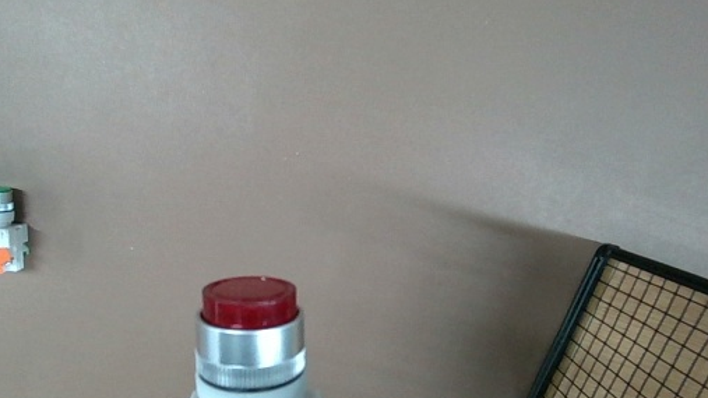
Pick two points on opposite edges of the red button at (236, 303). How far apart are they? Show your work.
Real span ≈ 2.3 cm
Endpoints: (203, 303), (296, 303)
Apparent span = 296 − 203 = 93 px
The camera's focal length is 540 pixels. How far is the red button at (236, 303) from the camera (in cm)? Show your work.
Depth = focal length × real span ÷ apparent span = 540 × 2.3 ÷ 93 = 13.4 cm
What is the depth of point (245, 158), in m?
0.408
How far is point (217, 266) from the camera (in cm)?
42.5
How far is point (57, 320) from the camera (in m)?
0.438
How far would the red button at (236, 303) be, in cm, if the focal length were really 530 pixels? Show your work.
Depth = focal length × real span ÷ apparent span = 530 × 2.3 ÷ 93 = 13.1 cm
